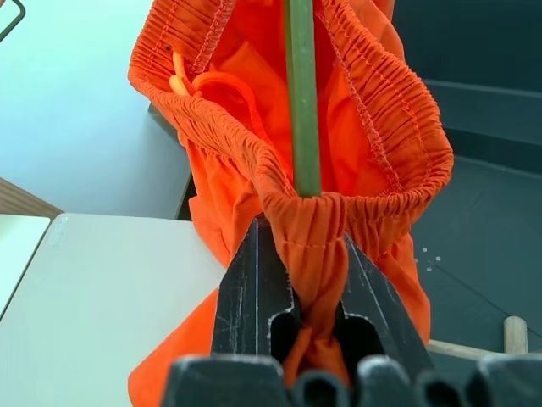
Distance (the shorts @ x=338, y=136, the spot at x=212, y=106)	2 in
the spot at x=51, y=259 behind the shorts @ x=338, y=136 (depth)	11 in
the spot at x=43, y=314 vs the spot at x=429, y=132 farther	the spot at x=43, y=314
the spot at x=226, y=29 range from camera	5 in
